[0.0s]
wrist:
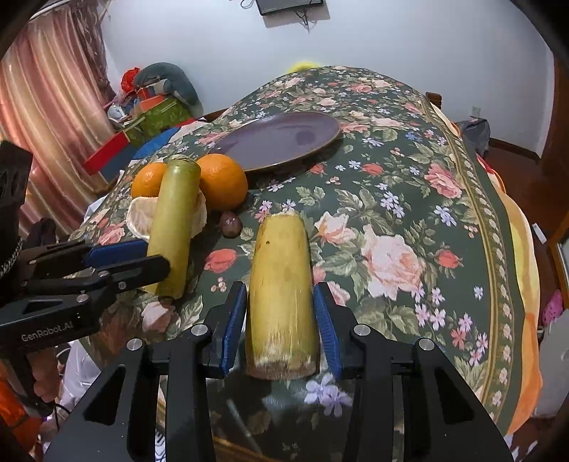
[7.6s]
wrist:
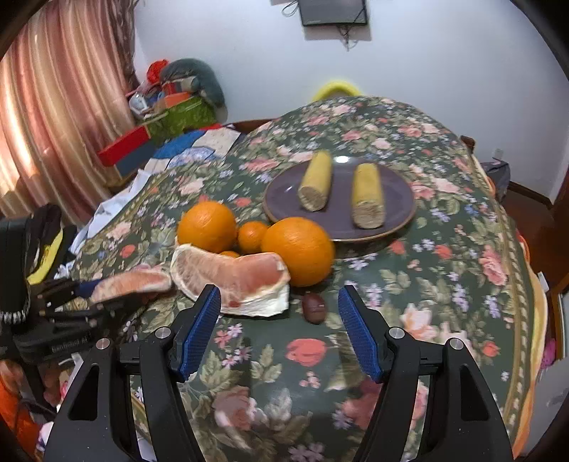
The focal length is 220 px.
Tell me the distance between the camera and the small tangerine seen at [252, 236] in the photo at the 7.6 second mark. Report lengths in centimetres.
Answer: Roughly 22.2 cm from the viewpoint.
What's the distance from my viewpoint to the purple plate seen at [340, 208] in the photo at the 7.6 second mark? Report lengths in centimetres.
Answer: 26.1 cm from the camera.
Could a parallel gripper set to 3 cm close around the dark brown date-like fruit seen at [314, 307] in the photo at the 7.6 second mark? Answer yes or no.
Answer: yes
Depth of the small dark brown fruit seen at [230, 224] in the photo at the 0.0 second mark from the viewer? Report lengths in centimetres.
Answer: About 19.0 cm.
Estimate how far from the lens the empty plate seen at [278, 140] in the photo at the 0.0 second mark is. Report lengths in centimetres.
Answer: Roughly 29.9 cm.
